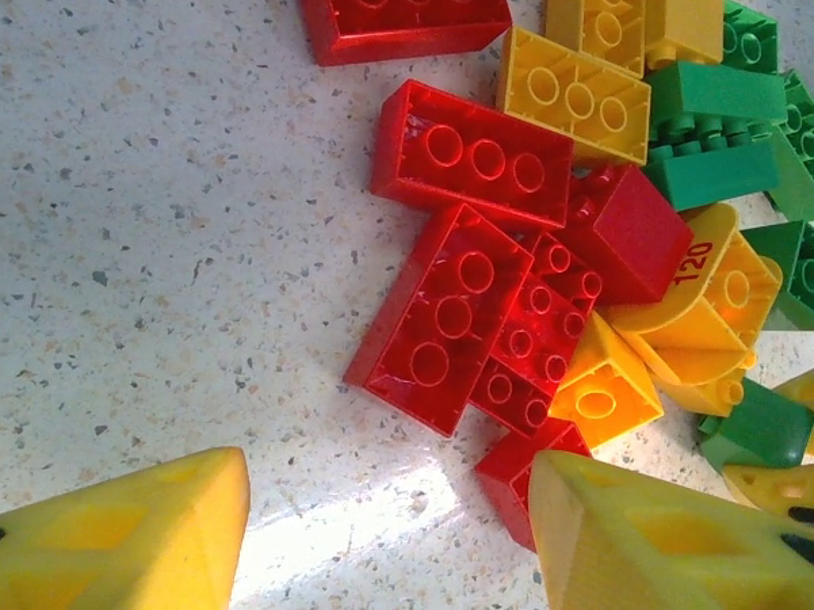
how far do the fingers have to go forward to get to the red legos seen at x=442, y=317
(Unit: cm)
Around 7.3 centimetres.
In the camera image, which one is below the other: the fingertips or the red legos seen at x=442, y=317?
The fingertips.
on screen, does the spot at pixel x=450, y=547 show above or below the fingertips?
Below.
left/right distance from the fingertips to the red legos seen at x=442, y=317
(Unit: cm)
Right 1.6 centimetres.
